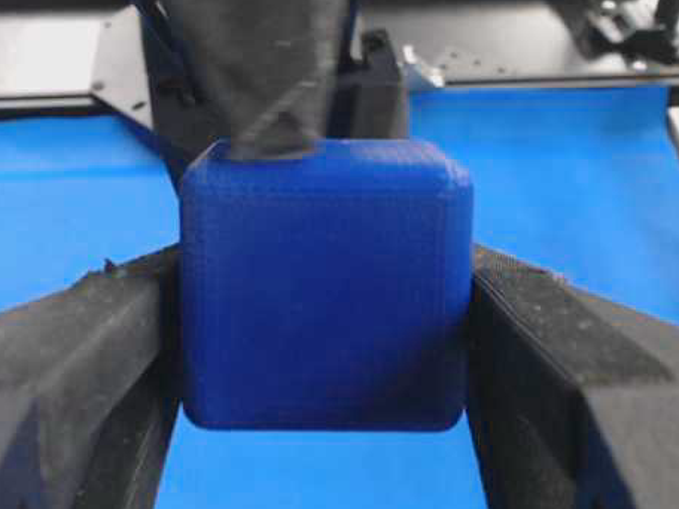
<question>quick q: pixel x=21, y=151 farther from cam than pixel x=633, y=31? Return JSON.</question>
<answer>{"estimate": false}</answer>
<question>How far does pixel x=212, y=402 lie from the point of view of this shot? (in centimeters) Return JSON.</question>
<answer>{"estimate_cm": 15.5}</answer>
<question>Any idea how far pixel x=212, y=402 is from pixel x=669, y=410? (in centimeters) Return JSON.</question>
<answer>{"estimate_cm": 8.3}</answer>
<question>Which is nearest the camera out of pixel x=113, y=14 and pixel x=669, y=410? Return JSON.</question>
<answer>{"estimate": "pixel x=669, y=410"}</answer>
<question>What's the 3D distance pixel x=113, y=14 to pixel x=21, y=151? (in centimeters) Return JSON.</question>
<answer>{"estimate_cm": 17.9}</answer>
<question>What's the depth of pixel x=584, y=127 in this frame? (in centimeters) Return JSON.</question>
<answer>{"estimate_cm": 66.3}</answer>
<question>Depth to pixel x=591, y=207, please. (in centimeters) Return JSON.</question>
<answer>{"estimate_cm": 61.6}</answer>
